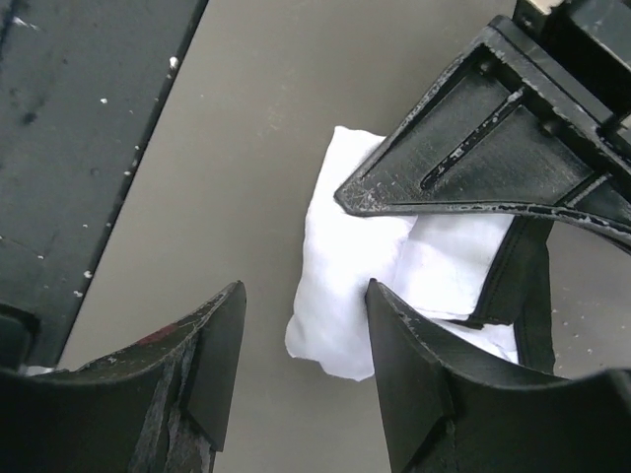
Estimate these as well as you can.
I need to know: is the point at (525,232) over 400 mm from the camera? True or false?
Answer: false
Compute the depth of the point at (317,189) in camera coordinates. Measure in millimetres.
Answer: roughly 174 mm
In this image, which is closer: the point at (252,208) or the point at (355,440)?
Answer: the point at (252,208)
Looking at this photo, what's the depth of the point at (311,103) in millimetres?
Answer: roughly 178 mm
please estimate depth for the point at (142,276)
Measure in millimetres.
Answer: roughly 180 mm
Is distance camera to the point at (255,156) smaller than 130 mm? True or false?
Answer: false
